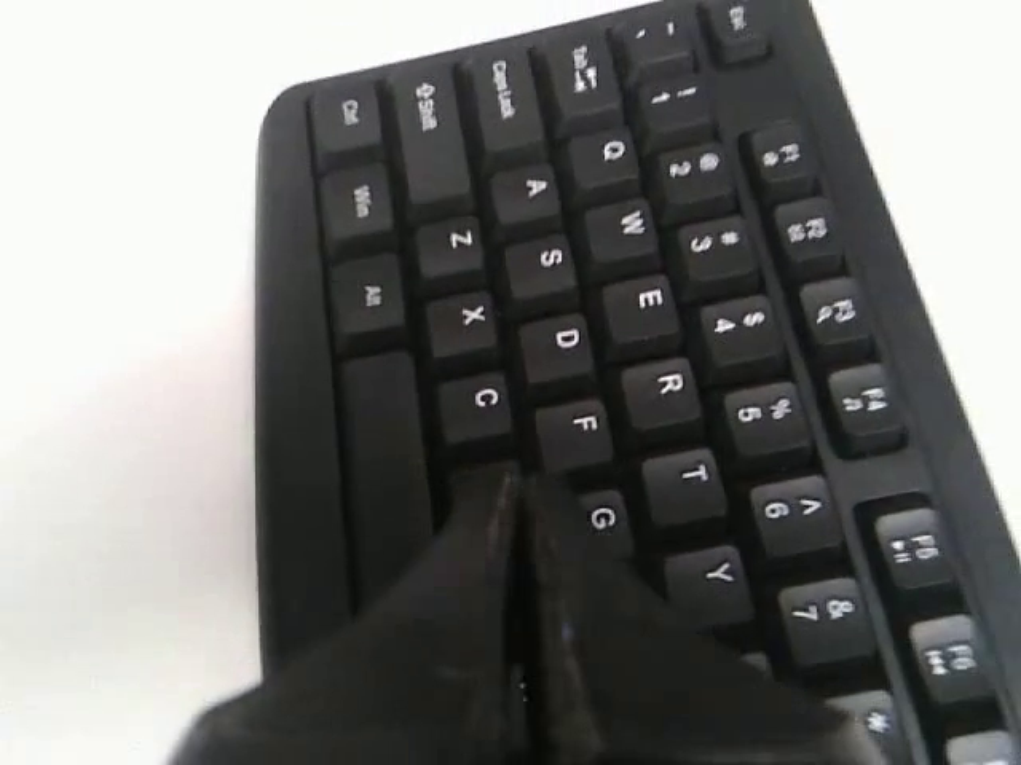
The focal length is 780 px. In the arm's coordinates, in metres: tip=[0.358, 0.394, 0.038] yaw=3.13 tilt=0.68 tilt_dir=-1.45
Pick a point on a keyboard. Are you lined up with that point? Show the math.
Keyboard: at (637, 303)
Spot straight below the gripper: (530, 580)
Error right in the picture ≈ 0.021 m
Error up in the picture ≈ 0.056 m
Picture right, in the arm's axes = (cos(yaw), sin(yaw)) = (cos(3.13), sin(3.13)) = (-1.000, 0.012)
Picture up, in the arm's axes = (-sin(yaw), cos(yaw)) = (-0.012, -1.000)
Move = error right × picture right + error up × picture up = 0.021 × (-1.000, 0.012) + 0.056 × (-0.012, -1.000) = (-0.022, -0.056) m
New position = tip + move = (0.358, 0.394) + (-0.022, -0.056) = (0.336, 0.338) m
Distance to move = √((-0.022)² + (-0.056)²) = 0.060 m
Lined up (within 0.02 m)? 0.060 ≥ 0.02, so no
